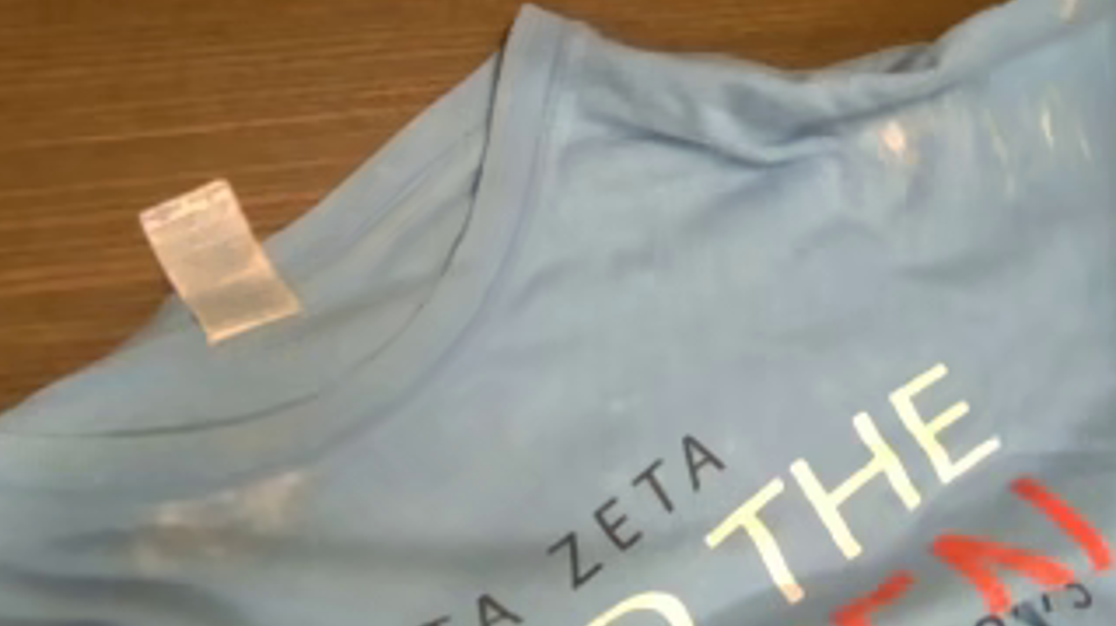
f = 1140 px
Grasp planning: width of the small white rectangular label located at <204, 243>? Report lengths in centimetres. About 2.7 cm.
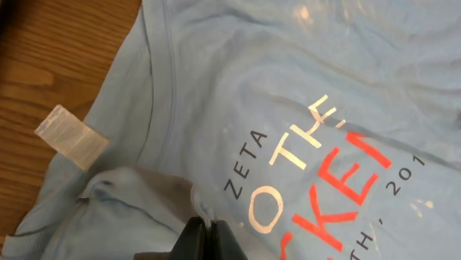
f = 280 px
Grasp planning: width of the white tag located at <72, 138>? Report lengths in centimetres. About 2.7 cm.
